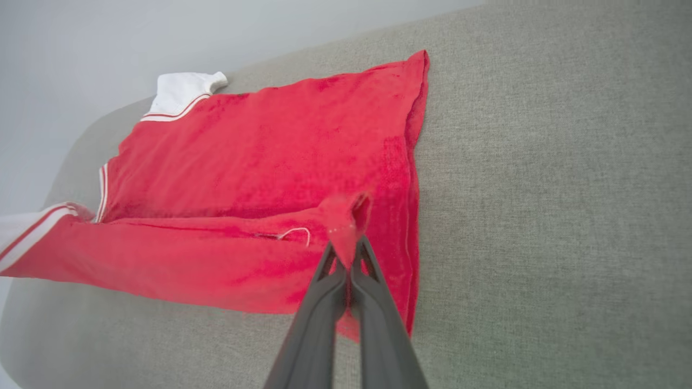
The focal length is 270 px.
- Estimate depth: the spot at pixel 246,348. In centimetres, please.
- I'd say 20.1 cm.
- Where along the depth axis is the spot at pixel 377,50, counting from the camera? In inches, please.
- 10.9 in from the camera.
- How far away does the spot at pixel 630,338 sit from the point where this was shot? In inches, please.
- Maybe 4.9 in.
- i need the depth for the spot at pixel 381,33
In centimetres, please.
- 29.0 cm or so.
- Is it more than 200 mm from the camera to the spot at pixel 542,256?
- no
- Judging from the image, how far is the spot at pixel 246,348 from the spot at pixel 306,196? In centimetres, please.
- Estimated: 12.7 cm.
